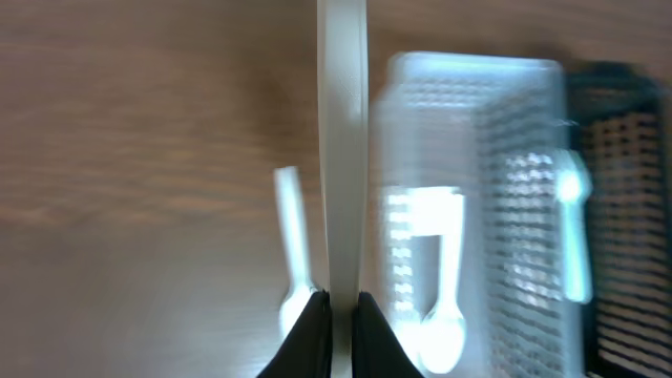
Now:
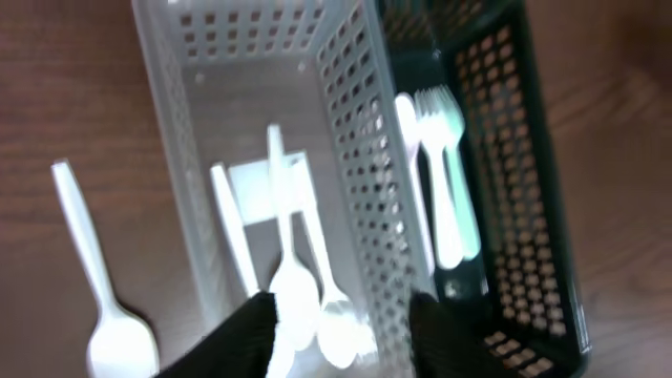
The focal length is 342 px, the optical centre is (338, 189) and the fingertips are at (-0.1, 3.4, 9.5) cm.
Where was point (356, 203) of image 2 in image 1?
[488, 234]
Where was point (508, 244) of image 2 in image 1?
[610, 291]
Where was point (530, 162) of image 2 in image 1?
[647, 225]
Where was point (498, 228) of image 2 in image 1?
[601, 276]
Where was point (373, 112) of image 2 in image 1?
[521, 167]
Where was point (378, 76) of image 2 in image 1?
[546, 142]
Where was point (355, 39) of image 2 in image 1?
[526, 110]
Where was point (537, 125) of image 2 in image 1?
[667, 198]
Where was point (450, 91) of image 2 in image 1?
[581, 156]
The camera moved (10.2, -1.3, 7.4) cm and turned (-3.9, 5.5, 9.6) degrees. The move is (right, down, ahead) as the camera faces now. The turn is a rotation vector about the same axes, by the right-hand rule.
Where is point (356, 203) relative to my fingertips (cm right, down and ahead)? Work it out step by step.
In image 1: (488, 234)
Lens distortion: small
Corrected for the turn = (488, 234) rotated by (3.9, -5.5, -9.6) degrees = (453, 188)
Disparity in x = 453 - 356 = 97 px
Pixels from centre = 453 - 338 = 115 px
Depth = (focal length · move right - pixels from centre · move ahead) / disparity = (342 · 10.2 - 115 · 7.4) / 97 = (3488.4 - 851) / 97 = 2637.4 / 97 = 27.2 cm
Right of the camera = (x - centre x) · depth / focal length = (356 - 338) · 27.2 / 342 = 1.4 cm
Down from the camera = (y - centre y) · depth / focal length = (203 - 189) · 27.2 / 342 = 1.1 cm
From the fingertips = (right, down, depth) - fingertips = (1.4, 1.1, 27.2) - (-0.1, 3.4, 9.5) = (1.5, -2.3, 17.7) cm
Would the fingertips close on that exact spot? no
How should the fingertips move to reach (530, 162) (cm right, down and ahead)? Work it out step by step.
In image 1: (647, 225)
Lens distortion: small
Corrected for the turn = (647, 225) rotated by (3.9, -5.5, -9.6) degrees = (592, 154)
Disparity in x = 592 - 530 = 62 px
Pixels from centre = 592 - 338 = 254 px
Depth = (focal length · move right - pixels from centre · move ahead) / disparity = (342 · 10.2 - 254 · 7.4) / 62 = (3488.4 - 1879.6) / 62 = 1608.8 / 62 = 25.9 cm
Right of the camera ≈ 14.7 cm
Down from the camera ≈ -2.1 cm
From the fingertips = (right, down, depth) - fingertips = (14.7, -2.1, 25.9) - (-0.1, 3.4, 9.5) = (14.8, -5.5, 16.4) cm
Would the fingertips close on that exact spot? no
